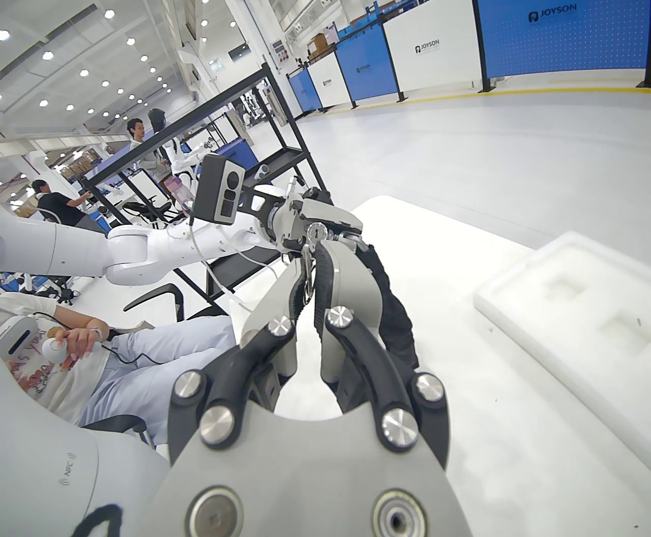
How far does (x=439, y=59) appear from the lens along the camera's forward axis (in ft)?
10.153

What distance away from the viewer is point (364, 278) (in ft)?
0.333

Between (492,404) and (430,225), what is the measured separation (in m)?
0.406

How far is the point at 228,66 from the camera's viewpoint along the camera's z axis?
5.865 metres

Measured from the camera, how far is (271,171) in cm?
108.0

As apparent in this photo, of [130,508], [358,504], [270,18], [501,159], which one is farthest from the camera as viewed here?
[270,18]

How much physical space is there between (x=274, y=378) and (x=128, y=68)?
8.162m

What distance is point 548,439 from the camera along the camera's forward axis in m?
0.252

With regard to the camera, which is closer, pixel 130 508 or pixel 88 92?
pixel 130 508

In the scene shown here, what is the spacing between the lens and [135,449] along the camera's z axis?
13.88 inches

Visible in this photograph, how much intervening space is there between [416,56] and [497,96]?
147.5cm

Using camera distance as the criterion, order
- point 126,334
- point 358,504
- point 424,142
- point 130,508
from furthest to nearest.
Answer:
1. point 424,142
2. point 126,334
3. point 130,508
4. point 358,504

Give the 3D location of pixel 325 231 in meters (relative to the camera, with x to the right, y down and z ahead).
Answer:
(0.007, -0.024, 0.207)

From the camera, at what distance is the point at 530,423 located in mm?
270

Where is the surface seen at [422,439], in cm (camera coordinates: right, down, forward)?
(2.6, 4.3, 5.6)

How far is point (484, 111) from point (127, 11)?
6176 millimetres

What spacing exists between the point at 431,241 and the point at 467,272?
0.119 m

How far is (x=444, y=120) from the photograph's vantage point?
2639 mm

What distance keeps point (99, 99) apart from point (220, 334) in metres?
7.798

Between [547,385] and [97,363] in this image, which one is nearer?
[547,385]

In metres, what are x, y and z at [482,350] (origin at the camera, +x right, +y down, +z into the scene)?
(0.253, 0.139, 0.354)

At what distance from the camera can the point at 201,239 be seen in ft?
1.396

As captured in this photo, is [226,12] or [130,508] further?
[226,12]
